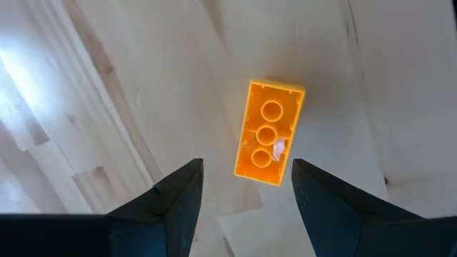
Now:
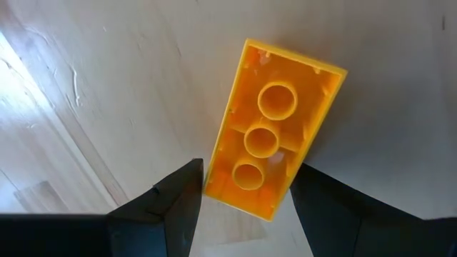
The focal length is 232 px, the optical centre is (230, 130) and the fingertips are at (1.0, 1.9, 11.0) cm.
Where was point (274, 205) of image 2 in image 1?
[280, 174]
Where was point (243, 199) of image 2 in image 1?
[260, 173]
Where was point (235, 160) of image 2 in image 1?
[253, 149]
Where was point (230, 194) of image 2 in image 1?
[251, 171]
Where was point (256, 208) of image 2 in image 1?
[268, 177]
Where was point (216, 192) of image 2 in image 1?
[242, 171]
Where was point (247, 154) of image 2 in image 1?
[259, 144]
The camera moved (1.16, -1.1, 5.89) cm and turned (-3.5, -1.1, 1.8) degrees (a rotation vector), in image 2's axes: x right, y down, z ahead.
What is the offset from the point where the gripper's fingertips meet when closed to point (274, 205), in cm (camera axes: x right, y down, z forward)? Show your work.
Same point in image 1: (280, 174)
Lens distortion: small
Without the rotation = (280, 174) rotated by (3.5, 1.1, -1.8) degrees = (285, 158)
Parallax in y = 158 - 205 = -47 px
Pixels from centre = 158 - 130 = 28 px
Depth = (focal length * move down - pixels from centre * move ahead) / parallax = (232 * (-1.1) - 28 * 5.89) / (-47) = (-255.2 - 164.92) / (-47) = -420.12 / (-47) = 8.9 cm
Right of the camera = (x - centre x) * depth / focal length = (274 - 230) * 8.9 / 232 = 1.7 cm
Down from the camera = (y - centre y) * depth / focal length = (205 - 130) * 8.9 / 232 = 2.9 cm
Offset = (right, down, depth) - fingertips = (1.7, 2.9, 8.9) - (1.0, 1.9, 11.0) = (0.7, 1.0, -2.1) cm
Between the fingers? yes
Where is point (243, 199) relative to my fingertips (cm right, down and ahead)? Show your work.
Same point in image 1: (260, 173)
Lens distortion: small
Without the rotation = (260, 173) rotated by (3.5, 1.1, -1.8) degrees = (265, 158)
Parallax in y = 158 - 199 = -41 px
Pixels from centre = 158 - 130 = 28 px
Depth = (focal length * move down - pixels from centre * move ahead) / parallax = (232 * (-1.1) - 28 * 5.89) / (-41) = (-255.2 - 164.92) / (-41) = -420.12 / (-41) = 10.2 cm
Right of the camera = (x - centre x) * depth / focal length = (243 - 230) * 10.2 / 232 = 0.6 cm
Down from the camera = (y - centre y) * depth / focal length = (199 - 130) * 10.2 / 232 = 3.0 cm
Offset = (right, down, depth) - fingertips = (0.6, 3.0, 10.2) - (1.0, 1.9, 11.0) = (-0.4, 1.1, -0.8) cm
Between the fingers? yes
